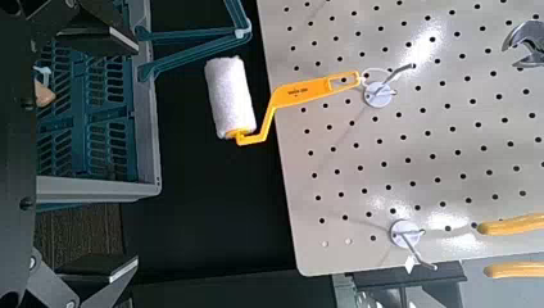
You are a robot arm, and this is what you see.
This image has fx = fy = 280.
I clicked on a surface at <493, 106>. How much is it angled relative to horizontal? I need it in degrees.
Roughly 1 degree.
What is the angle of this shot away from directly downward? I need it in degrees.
Roughly 10 degrees.
